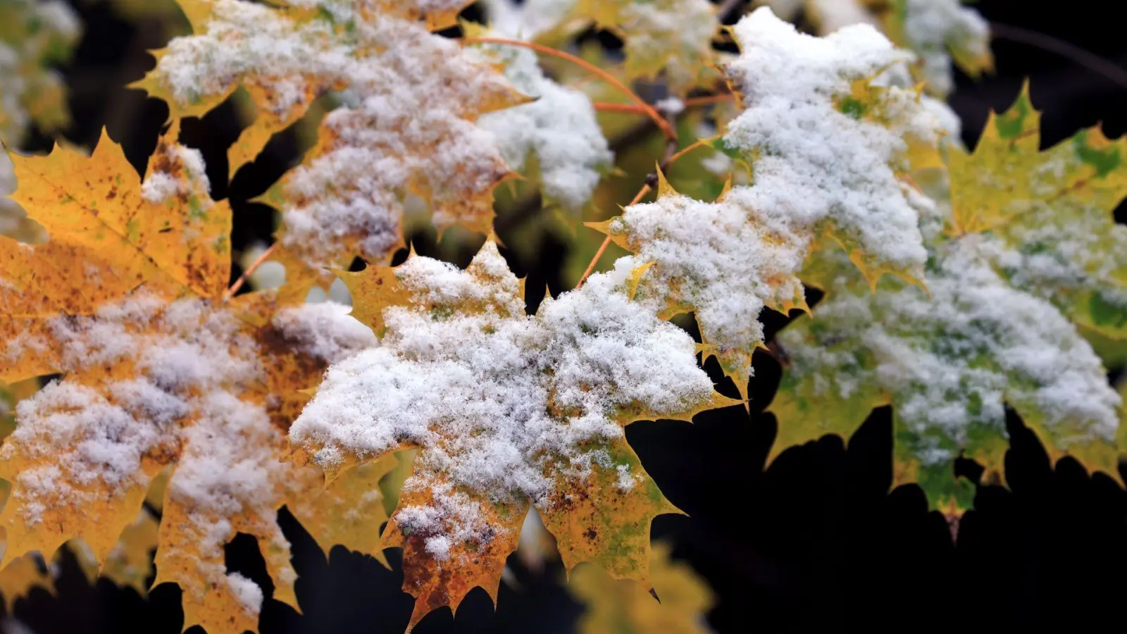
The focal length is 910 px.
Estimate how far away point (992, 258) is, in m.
0.210
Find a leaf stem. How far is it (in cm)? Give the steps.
Position in the image: (589, 69)
Endpoints: (465, 37), (676, 134)
Size in the image = sqrt((676 - 465)^2 + (134 - 37)^2) = 232 px
Actual size: about 5.8 cm
Depth = focal length * actual size / size in the image = 910 * 5.8 / 232 = 22.8 cm
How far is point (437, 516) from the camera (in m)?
0.150
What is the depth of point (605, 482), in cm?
15.3
